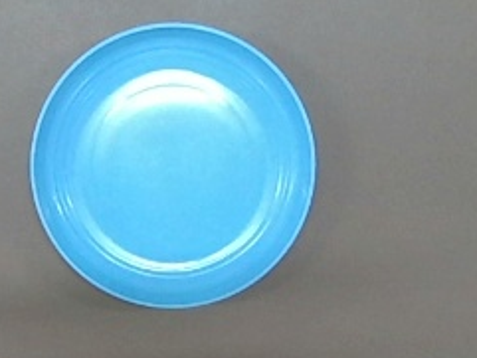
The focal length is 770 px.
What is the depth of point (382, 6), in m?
0.536
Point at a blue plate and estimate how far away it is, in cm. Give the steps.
Location: (173, 157)
Edge pixels: (30, 166), (313, 166)
Span in the image = 313 - 30 = 283 px
True span: about 19.6 cm
Distance from the camera = focal length * true span / span in the image = 770 * 19.6 / 283 = 53.3 cm
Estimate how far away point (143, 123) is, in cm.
54.4
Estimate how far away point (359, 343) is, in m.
0.576
